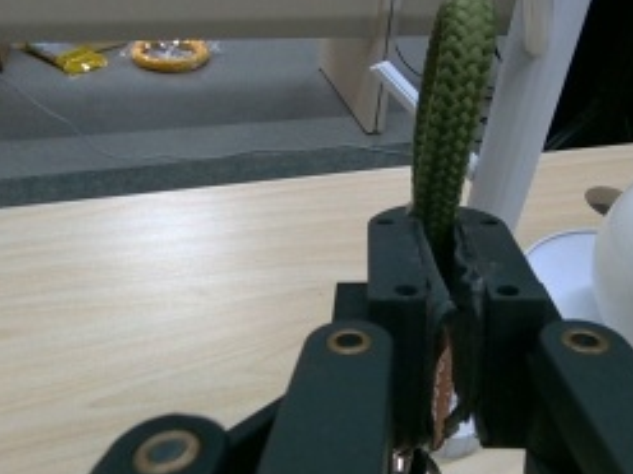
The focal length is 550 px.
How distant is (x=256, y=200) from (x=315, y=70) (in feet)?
6.110

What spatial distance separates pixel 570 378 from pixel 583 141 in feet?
5.001

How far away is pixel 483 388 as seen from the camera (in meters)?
0.080

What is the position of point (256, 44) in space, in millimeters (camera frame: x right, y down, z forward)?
(-242, -801, 2305)

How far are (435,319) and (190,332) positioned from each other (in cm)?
24.3

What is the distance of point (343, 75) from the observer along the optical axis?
1897 mm

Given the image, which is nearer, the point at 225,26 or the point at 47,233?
the point at 47,233

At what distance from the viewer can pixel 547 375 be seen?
0.067 meters

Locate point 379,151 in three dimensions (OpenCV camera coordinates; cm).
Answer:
(19.9, -26.7, 170.7)

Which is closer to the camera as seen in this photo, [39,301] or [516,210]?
[516,210]

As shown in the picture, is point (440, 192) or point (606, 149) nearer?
point (440, 192)

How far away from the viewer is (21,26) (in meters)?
1.351

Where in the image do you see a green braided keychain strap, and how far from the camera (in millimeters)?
(447, 100), 90 millimeters

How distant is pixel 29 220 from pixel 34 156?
1334 millimetres

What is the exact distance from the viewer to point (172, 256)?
351 millimetres

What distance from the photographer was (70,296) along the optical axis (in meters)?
0.321

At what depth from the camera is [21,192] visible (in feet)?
4.748

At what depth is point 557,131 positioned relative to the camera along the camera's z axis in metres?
1.436
